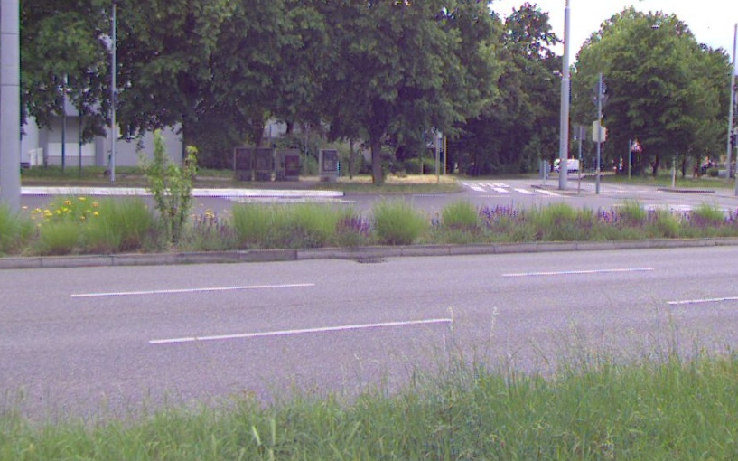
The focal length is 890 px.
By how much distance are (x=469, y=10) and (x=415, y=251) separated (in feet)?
72.5

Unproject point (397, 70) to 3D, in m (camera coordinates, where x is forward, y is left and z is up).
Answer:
(33.22, -1.11, 5.81)

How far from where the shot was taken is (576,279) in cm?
1165

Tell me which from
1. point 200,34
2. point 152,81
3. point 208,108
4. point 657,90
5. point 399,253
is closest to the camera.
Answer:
point 399,253

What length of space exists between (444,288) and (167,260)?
4.59 m

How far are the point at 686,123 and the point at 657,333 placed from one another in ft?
186

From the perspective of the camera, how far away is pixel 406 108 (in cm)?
3633

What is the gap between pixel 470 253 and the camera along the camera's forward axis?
15.0 meters

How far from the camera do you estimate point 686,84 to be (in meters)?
59.8

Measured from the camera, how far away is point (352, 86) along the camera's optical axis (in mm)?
35440

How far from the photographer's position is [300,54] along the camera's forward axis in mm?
33205

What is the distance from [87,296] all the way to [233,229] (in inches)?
213

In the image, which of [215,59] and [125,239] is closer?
[125,239]

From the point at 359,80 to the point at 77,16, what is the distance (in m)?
10.8

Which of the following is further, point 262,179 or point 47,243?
point 262,179

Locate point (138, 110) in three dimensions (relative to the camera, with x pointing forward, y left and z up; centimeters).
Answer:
(3364, 873, 438)

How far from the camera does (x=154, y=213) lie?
48.3ft

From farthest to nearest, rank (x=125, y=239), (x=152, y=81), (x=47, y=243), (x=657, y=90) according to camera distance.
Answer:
(x=657, y=90) > (x=152, y=81) > (x=125, y=239) > (x=47, y=243)

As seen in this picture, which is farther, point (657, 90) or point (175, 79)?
point (657, 90)

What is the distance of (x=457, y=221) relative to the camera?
55.8 feet

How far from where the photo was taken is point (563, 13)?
4125 cm

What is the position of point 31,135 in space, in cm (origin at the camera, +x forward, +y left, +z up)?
(5037, 1912, 521)

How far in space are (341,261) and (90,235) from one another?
3.87 m
